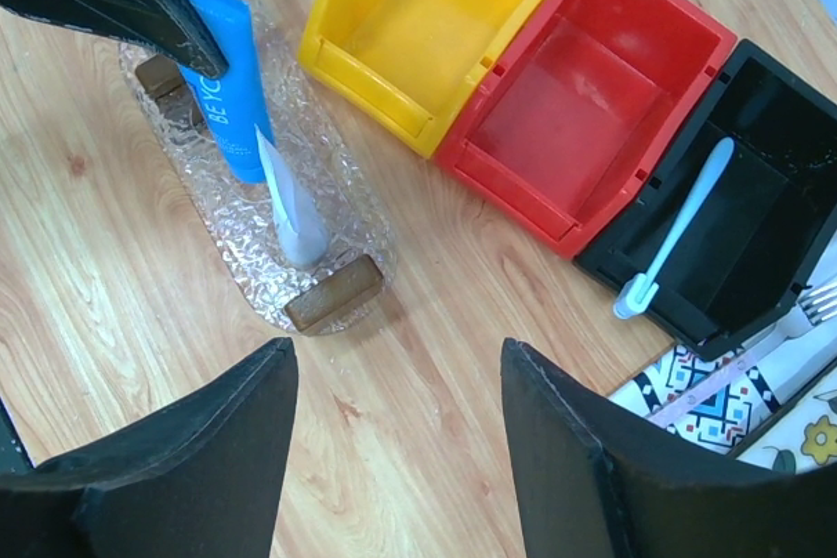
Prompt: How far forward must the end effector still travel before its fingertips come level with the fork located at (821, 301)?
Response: 0.195 m

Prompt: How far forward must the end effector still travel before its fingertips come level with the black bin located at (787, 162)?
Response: 0.278 m

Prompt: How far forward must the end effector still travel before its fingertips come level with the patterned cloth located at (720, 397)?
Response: 0.132 m

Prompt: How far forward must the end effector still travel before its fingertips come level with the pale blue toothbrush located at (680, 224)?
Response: 0.215 m

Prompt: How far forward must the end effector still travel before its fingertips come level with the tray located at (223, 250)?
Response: 0.205 m

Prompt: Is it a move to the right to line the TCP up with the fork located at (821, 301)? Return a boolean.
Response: True

